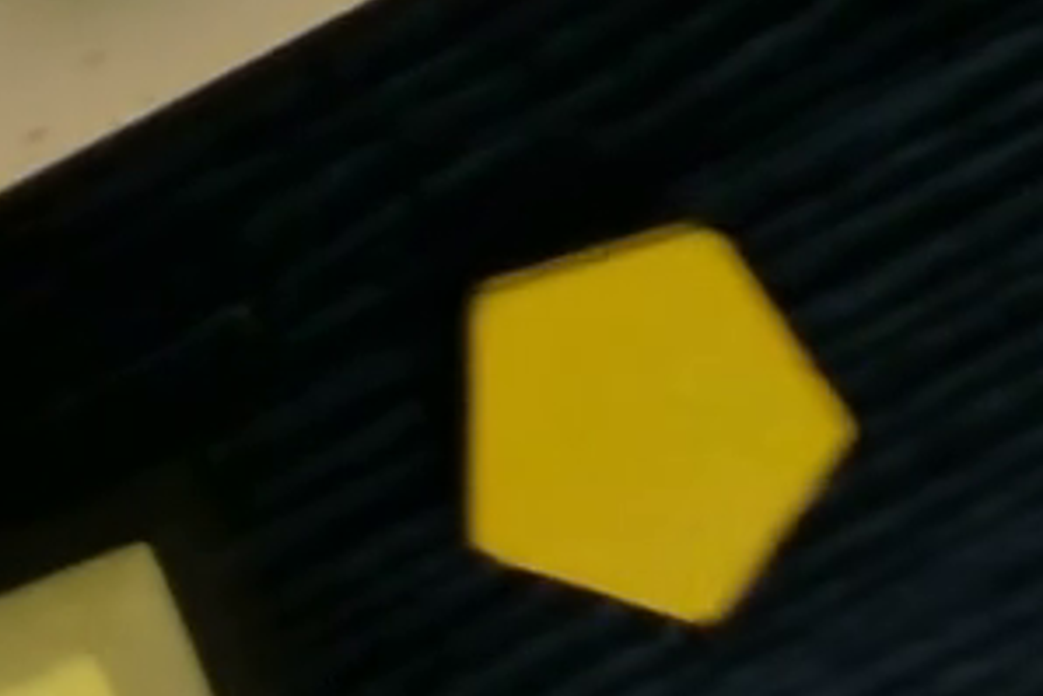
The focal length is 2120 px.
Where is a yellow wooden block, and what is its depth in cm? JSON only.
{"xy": [659, 424], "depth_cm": 19.6}
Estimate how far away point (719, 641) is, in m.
0.210
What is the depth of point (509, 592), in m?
0.207
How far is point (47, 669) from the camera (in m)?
0.174
